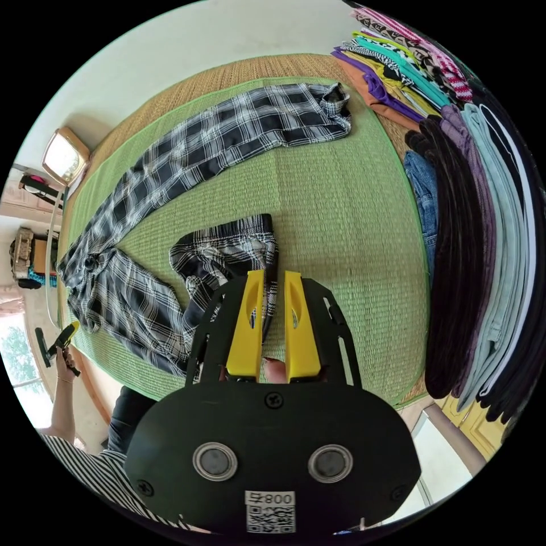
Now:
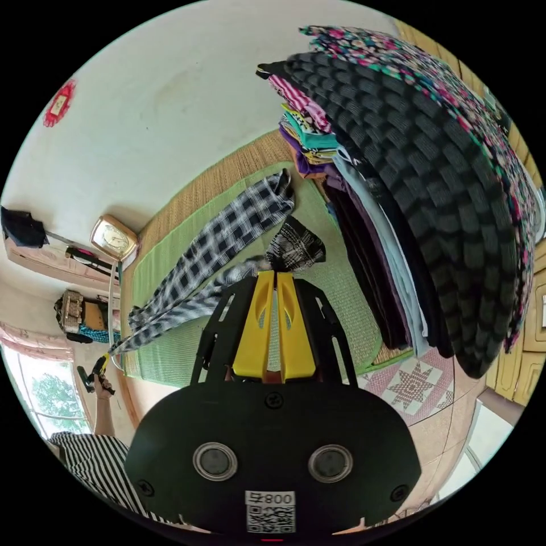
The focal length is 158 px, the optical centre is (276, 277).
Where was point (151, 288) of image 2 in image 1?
[85, 219]
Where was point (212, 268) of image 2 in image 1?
[168, 190]
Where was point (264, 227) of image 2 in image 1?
[289, 139]
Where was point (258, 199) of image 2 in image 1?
[284, 102]
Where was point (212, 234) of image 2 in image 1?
[184, 136]
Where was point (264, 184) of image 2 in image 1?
[299, 88]
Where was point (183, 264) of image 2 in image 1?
[126, 183]
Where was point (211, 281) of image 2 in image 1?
[163, 217]
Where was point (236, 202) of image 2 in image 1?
[243, 98]
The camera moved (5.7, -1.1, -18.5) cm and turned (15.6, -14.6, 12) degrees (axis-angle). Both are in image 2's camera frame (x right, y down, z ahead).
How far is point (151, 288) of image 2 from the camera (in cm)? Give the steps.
In image 1: (85, 219)
Lens distortion: too large to triangulate
Depth by eye ≈ 56.0 cm
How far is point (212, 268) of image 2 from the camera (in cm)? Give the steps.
In image 1: (168, 190)
Lens distortion: too large to triangulate
Depth by eye ≈ 42.0 cm
